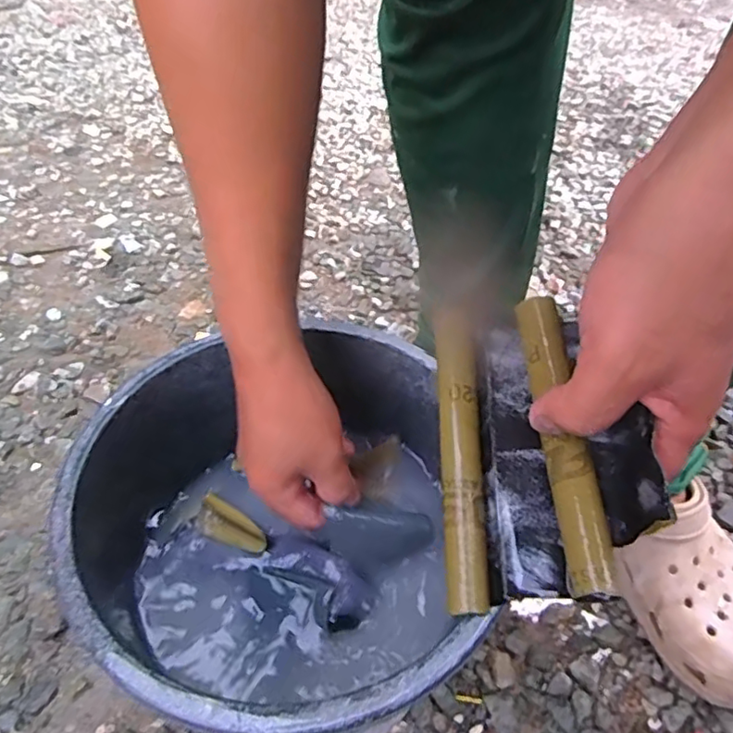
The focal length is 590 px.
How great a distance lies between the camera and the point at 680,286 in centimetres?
19.6

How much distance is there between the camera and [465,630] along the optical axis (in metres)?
0.285

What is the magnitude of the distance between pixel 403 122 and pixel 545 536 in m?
0.348

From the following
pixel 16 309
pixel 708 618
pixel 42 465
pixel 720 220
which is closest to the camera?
pixel 720 220

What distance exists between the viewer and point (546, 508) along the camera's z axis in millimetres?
250

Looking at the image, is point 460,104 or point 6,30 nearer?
point 460,104

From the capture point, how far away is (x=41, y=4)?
174.8 centimetres

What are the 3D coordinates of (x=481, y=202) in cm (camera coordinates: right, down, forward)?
(9.6, -13.7, 49.1)

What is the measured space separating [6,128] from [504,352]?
4.173ft

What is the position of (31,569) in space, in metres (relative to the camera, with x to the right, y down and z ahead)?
(-0.304, 0.184, 0.534)

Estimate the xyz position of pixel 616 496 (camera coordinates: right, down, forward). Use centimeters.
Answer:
(10.4, 5.4, 24.6)

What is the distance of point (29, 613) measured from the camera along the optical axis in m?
0.506

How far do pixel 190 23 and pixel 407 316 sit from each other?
1.830 ft

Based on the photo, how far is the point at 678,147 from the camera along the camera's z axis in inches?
8.21

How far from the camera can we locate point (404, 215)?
1.009m

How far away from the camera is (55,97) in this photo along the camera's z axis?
1300 millimetres

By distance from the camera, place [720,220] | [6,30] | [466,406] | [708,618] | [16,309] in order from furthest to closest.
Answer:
1. [6,30]
2. [16,309]
3. [708,618]
4. [466,406]
5. [720,220]

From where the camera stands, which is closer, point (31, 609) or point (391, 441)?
point (391, 441)

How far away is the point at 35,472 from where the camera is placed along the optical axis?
0.608 metres

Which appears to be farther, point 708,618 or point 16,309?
point 16,309

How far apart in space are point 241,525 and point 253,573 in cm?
3.9

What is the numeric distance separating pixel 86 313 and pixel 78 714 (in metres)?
0.496

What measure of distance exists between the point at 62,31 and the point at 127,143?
75.9cm
